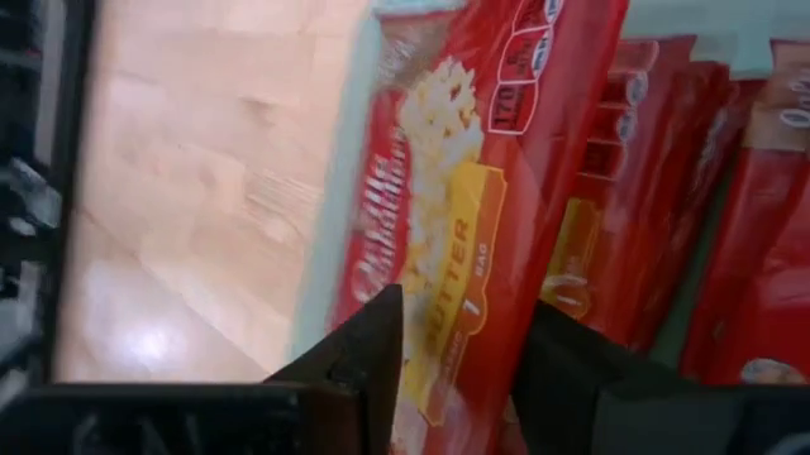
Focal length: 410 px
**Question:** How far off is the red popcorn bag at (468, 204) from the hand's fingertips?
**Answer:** 2.9 cm

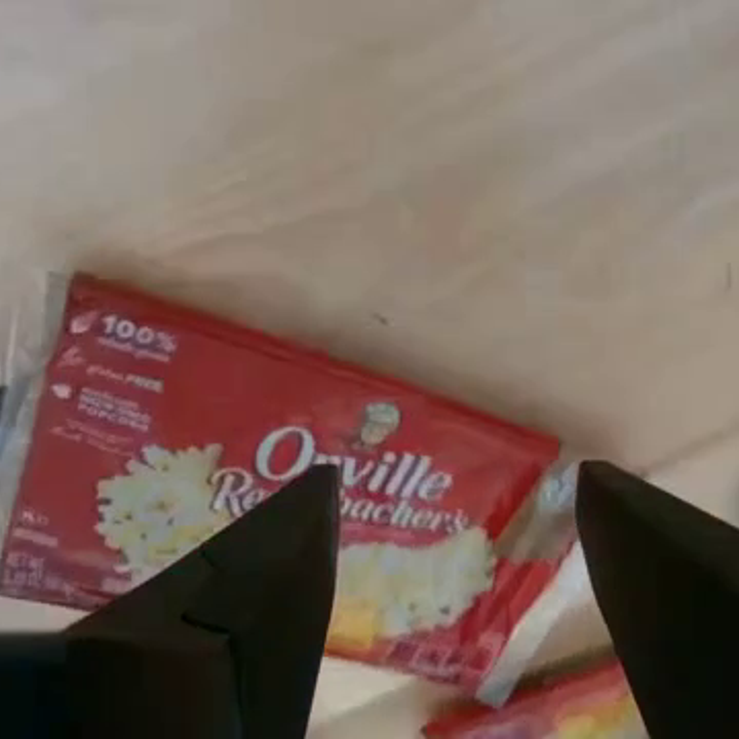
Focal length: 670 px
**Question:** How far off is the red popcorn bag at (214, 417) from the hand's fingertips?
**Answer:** 7.7 cm

